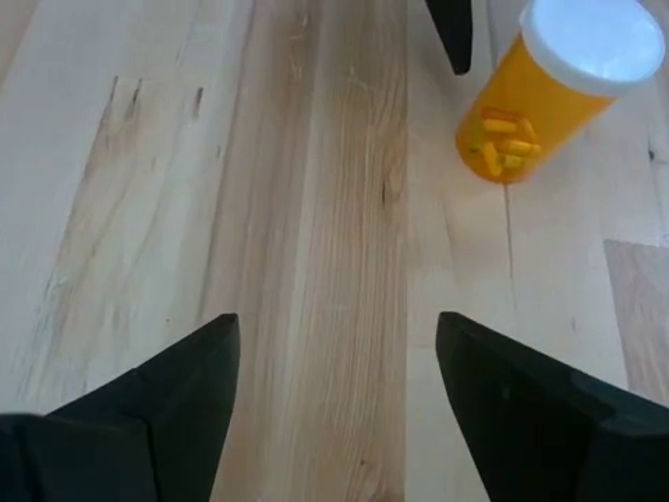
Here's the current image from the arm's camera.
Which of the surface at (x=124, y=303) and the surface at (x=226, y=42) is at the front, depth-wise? That's the surface at (x=124, y=303).
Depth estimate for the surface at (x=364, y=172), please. I'd say 192 mm.
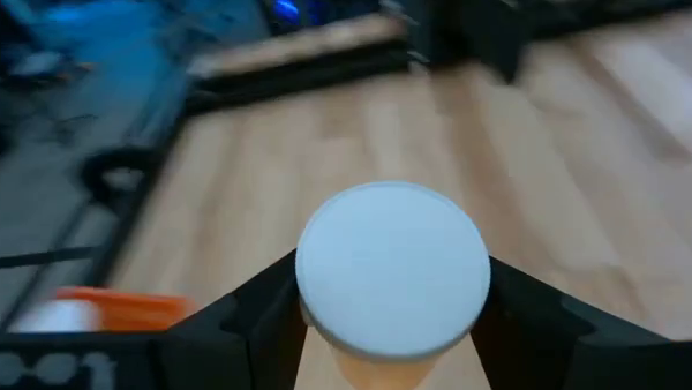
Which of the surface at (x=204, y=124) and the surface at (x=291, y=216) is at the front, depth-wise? That's the surface at (x=291, y=216).
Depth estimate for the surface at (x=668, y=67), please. I'd say 341 mm.
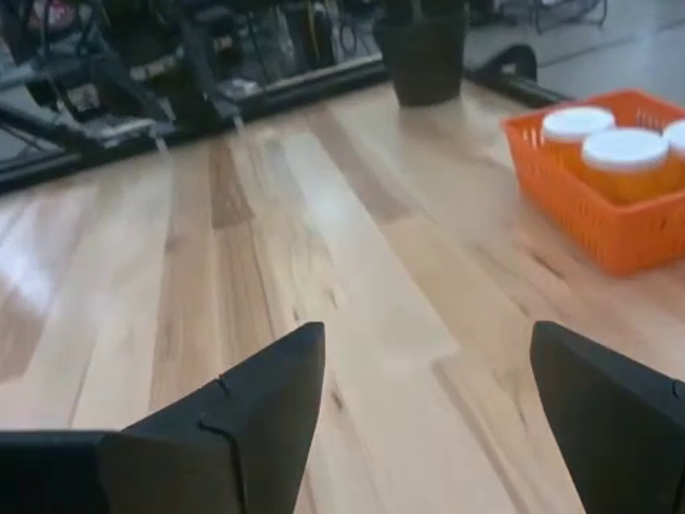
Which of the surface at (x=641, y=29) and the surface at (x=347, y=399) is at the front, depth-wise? That's the surface at (x=347, y=399).
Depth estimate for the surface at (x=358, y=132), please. I'd say 552 mm.
